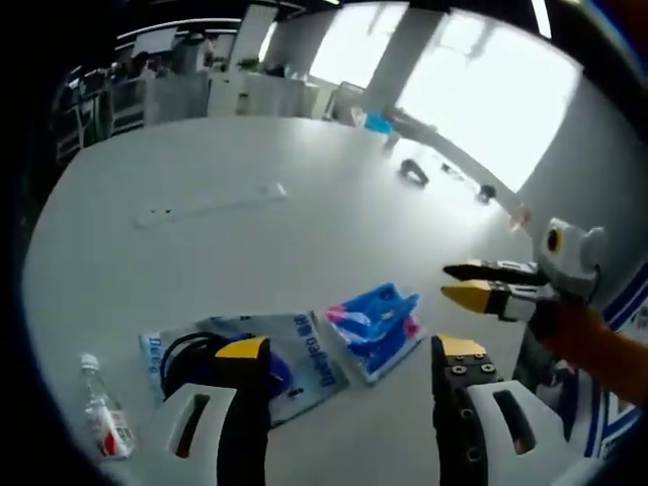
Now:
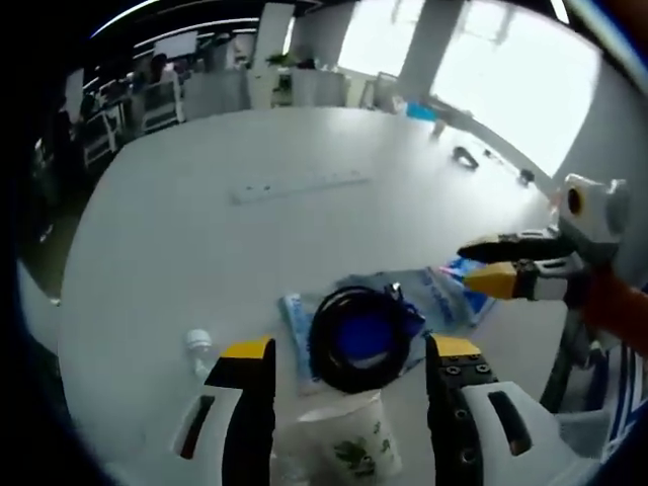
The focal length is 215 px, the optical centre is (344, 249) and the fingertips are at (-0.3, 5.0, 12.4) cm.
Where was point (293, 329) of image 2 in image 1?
[148, 368]
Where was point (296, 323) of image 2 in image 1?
[151, 362]
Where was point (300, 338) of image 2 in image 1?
[155, 378]
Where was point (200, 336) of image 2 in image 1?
[90, 360]
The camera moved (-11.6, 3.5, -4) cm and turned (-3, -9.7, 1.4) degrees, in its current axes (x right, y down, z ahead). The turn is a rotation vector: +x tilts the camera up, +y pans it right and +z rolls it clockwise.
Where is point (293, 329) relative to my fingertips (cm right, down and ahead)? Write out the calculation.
Same point in image 1: (148, 368)
Lens distortion: too large to triangulate
Estimated depth ~ 19.5 cm
Right of the camera ~ -5.0 cm
Down from the camera ~ 7.8 cm
Offset = (right, down, depth) - fingertips = (-5.0, 7.8, 19.5) - (-0.3, 5.0, 12.4) = (-4.7, 2.8, 7.1) cm
Would closing now pinch that exact spot? no
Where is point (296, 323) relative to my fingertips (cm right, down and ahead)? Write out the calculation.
Same point in image 1: (151, 362)
Lens distortion: too large to triangulate
Estimated depth ~ 20.0 cm
Right of the camera ~ -4.8 cm
Down from the camera ~ 7.3 cm
Offset = (right, down, depth) - fingertips = (-4.8, 7.3, 20.0) - (-0.3, 5.0, 12.4) = (-4.5, 2.3, 7.6) cm
Would closing now pinch that exact spot? no
